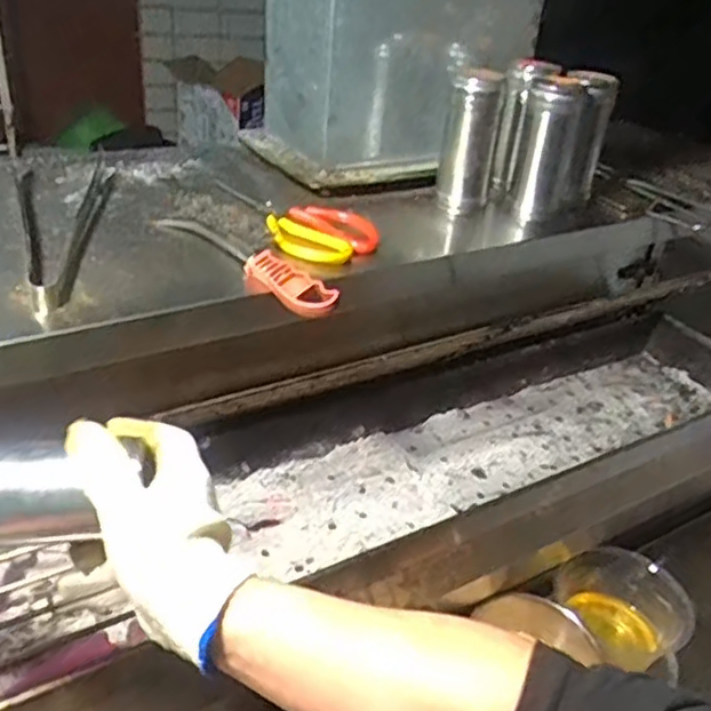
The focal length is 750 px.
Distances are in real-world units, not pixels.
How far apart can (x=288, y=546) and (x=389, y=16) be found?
2.025 feet

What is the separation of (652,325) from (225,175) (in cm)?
68.5

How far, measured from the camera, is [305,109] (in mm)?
878

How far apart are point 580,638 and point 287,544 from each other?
32.6 centimetres

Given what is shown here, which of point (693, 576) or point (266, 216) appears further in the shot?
point (693, 576)

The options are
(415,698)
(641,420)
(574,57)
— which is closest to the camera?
(415,698)

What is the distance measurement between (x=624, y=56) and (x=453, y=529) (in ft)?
2.351

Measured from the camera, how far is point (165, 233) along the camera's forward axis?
28.84 inches

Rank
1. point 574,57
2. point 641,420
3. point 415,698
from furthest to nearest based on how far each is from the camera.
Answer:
point 574,57, point 641,420, point 415,698

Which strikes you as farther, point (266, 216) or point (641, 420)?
point (641, 420)

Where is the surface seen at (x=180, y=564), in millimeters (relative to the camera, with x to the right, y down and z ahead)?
(-99, 118, 426)

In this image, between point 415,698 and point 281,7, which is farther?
point 281,7

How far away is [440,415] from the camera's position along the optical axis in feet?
3.263

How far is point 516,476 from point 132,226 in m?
0.532

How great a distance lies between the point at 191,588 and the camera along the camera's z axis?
42.5 centimetres

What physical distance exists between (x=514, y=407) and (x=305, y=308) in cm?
49.3

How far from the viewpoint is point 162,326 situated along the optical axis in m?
0.638

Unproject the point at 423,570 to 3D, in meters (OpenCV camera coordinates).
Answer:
(0.065, 0.205, 0.716)

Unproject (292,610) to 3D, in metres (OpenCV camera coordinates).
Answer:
(-0.036, 0.144, 0.424)

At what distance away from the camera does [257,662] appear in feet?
1.351

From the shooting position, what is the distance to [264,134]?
3.184 feet

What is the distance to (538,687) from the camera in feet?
1.336

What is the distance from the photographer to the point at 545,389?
42.90 inches
